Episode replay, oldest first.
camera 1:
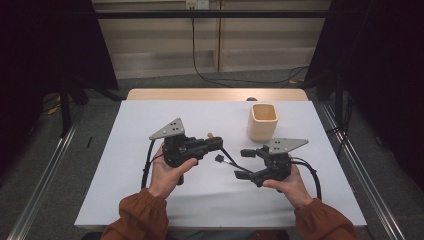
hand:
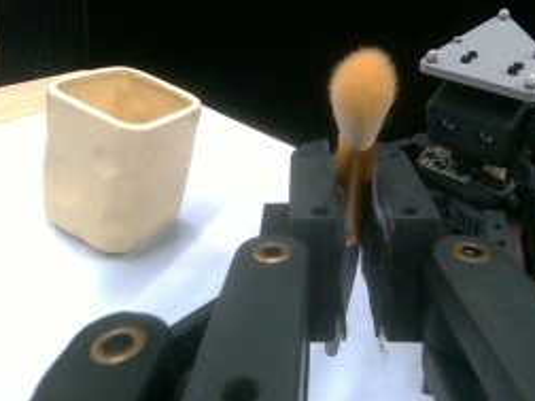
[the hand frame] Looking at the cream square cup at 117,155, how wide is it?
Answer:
9.7 cm
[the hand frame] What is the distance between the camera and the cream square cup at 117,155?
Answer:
29.1 cm
